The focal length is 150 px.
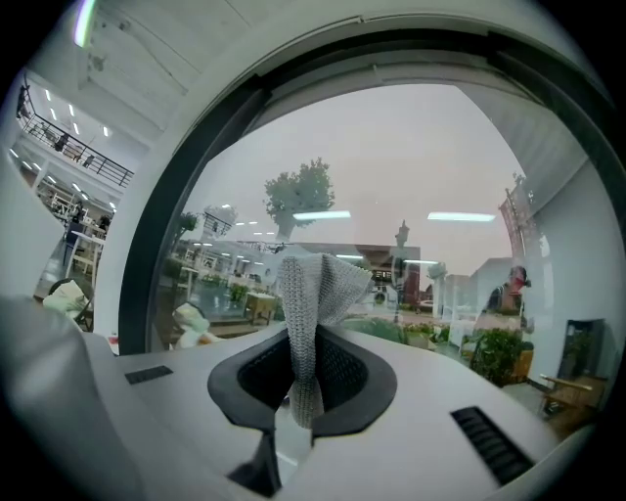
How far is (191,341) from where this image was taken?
103.3cm

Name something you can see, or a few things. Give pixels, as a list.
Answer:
- glass (391, 158)
- cloth (315, 285)
